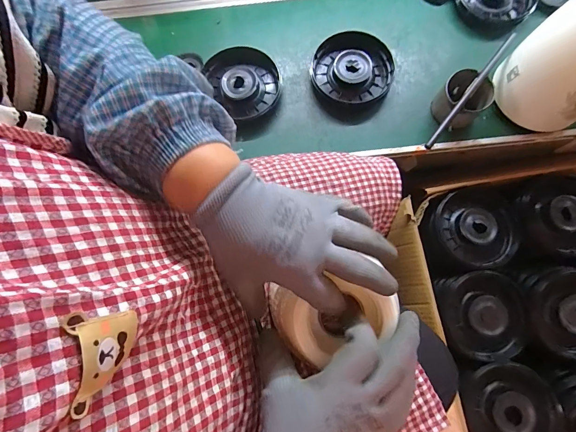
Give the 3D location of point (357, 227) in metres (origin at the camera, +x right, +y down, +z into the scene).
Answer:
(0.057, 0.010, 0.255)

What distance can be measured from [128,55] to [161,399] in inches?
9.40

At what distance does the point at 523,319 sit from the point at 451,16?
547 mm

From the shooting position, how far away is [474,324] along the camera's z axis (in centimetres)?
49.9

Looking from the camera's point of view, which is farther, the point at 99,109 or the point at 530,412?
the point at 530,412

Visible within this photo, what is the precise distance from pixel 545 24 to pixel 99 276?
61.3cm

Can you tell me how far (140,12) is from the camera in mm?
568

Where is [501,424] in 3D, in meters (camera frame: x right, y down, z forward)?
(0.321, 0.314, 0.470)

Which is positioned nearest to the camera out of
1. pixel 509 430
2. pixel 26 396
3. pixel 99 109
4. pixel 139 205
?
pixel 26 396

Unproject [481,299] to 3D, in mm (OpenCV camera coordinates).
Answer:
(313, 135, 504)

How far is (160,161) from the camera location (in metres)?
0.23

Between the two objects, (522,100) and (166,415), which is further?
(522,100)

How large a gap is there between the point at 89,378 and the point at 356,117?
0.50 m

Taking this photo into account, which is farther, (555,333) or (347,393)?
(555,333)

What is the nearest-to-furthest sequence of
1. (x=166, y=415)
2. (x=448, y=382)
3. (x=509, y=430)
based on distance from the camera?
1. (x=166, y=415)
2. (x=448, y=382)
3. (x=509, y=430)

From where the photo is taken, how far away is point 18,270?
154 millimetres

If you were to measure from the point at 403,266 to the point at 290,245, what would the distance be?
0.38 meters

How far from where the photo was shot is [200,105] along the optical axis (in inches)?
9.67

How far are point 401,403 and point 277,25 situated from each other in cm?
59.7

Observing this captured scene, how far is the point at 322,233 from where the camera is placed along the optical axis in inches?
9.59

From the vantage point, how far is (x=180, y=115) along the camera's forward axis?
229mm

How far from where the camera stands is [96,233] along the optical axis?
190 millimetres

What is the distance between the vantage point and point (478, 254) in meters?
0.57
